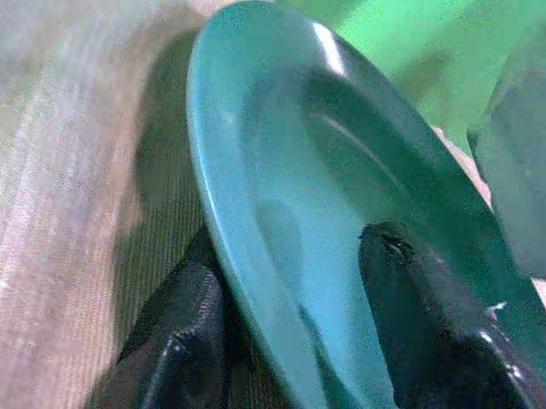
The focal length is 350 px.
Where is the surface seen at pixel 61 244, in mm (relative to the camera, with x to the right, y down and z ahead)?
(-49, 9, 80)

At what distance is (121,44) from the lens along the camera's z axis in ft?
0.41

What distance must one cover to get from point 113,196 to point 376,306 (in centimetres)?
7.4

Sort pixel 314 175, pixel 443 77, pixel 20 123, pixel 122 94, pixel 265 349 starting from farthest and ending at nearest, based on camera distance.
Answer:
pixel 443 77, pixel 314 175, pixel 122 94, pixel 20 123, pixel 265 349

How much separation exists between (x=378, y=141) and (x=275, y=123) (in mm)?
90

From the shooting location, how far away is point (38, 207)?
0.08 metres

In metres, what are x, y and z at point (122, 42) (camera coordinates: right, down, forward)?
(-0.056, -0.060, 0.127)

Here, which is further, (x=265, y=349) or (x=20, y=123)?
(x=20, y=123)

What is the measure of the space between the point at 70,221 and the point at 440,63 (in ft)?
1.23

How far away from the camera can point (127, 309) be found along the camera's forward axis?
0.08m

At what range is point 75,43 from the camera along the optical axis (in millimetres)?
112

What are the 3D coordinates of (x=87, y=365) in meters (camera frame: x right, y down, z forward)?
(-0.039, 0.034, 0.072)

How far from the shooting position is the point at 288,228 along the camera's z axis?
12.4cm

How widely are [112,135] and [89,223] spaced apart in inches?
1.21

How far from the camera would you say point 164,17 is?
150mm

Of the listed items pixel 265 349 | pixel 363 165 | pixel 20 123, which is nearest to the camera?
pixel 265 349

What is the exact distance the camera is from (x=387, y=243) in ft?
0.27

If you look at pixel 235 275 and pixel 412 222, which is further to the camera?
pixel 412 222

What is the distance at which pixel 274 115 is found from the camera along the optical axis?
0.488 feet

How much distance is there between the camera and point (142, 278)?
8.8 centimetres

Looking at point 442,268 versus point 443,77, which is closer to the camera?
point 442,268

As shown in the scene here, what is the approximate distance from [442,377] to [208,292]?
0.04 meters
